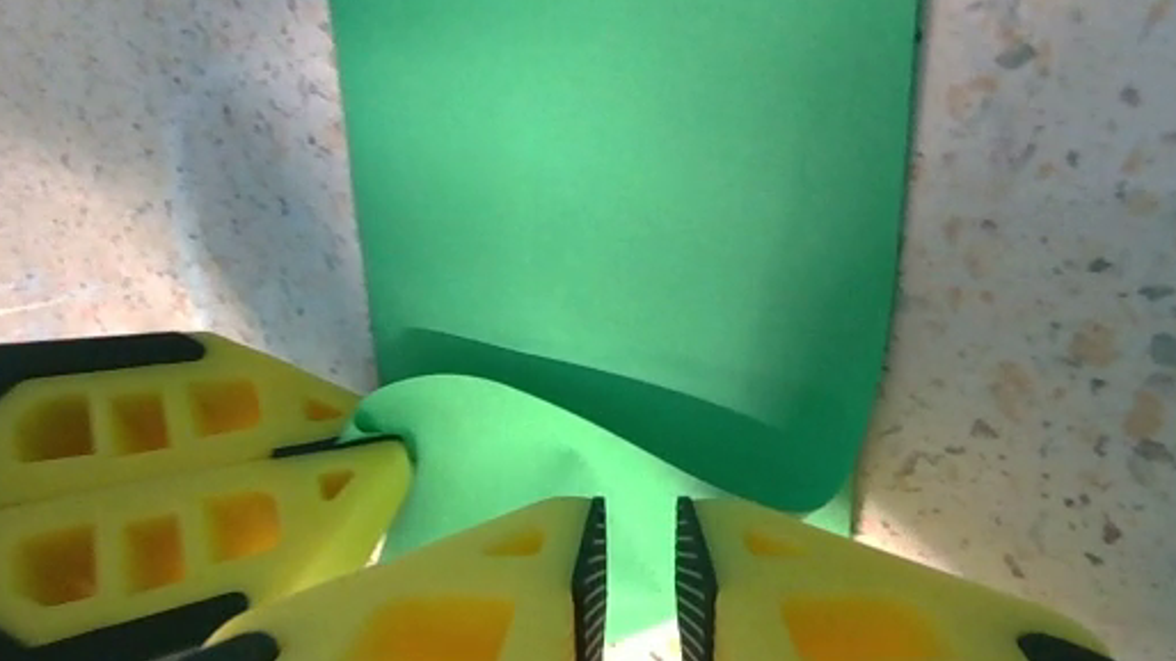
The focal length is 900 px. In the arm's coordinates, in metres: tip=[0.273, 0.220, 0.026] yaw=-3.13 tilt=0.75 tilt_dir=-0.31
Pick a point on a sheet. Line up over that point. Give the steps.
Sheet: pixel (625, 40)
Where the gripper would land: (748, 466)
Error right in the image ≈ -0.018 m
Error up in the image ≈ 0.049 m
Image right, in the arm's axes = (cos(yaw), sin(yaw)) = (cos(-3.13), sin(-3.13)) = (-1.000, -0.012)
Image up, in the arm's axes = (-sin(yaw), cos(yaw)) = (0.012, -1.000)
Move = error right * image right + error up * image up = -0.018 * (-1.000, -0.012) + 0.049 * (0.012, -1.000) = (0.019, -0.049) m
Goal = tip + move = (0.273, 0.220) + (0.019, -0.049) = (0.292, 0.171) m
Distance to move = sqrt(0.019^2 + (-0.049)^2) = 0.053 m
Lined up already (within 0.02 m)? 0.053 >= 0.02, so no
